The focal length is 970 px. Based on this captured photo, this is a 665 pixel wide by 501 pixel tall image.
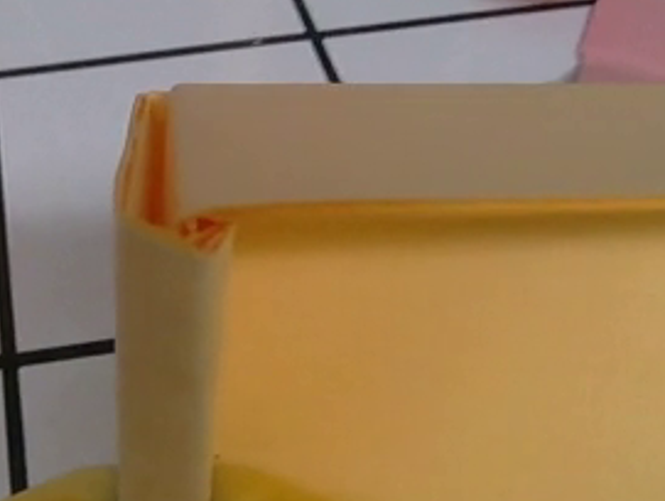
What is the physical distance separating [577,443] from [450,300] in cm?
2.3

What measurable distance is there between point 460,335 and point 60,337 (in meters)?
0.14

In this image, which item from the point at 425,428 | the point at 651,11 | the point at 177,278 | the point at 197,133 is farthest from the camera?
the point at 651,11

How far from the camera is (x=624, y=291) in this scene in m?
0.10

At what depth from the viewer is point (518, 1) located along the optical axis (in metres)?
0.32

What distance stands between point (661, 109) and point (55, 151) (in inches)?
7.64

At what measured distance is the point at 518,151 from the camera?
7.9 centimetres

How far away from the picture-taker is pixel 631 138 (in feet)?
0.28

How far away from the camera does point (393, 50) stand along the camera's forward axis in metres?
0.30

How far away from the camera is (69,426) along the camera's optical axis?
20.5 centimetres

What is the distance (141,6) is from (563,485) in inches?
9.00

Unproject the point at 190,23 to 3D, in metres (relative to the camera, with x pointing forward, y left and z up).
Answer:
(0.295, 0.044, 0.070)

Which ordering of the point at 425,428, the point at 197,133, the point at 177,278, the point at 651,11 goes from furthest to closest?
the point at 651,11
the point at 425,428
the point at 197,133
the point at 177,278

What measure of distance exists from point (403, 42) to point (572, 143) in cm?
22.3

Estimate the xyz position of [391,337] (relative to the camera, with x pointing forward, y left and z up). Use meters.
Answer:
(0.101, -0.005, -0.009)

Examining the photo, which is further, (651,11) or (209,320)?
(651,11)

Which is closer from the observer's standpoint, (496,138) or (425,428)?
(496,138)

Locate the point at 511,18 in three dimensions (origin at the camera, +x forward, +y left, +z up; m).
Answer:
(0.312, -0.055, 0.073)

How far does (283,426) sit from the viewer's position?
10.3cm

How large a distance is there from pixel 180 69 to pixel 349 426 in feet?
0.64

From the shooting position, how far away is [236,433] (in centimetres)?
10.3

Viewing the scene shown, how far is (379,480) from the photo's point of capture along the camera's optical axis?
0.351ft

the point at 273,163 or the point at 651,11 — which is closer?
the point at 273,163
